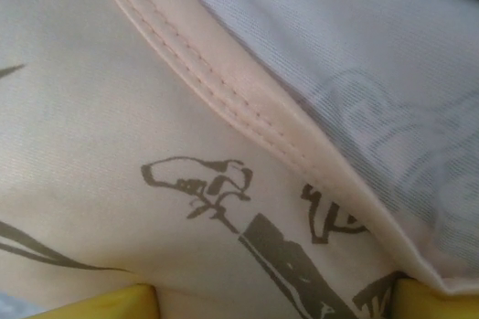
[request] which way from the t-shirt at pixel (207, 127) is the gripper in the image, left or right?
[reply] Right.
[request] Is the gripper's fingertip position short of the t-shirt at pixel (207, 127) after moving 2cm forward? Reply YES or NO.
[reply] NO.
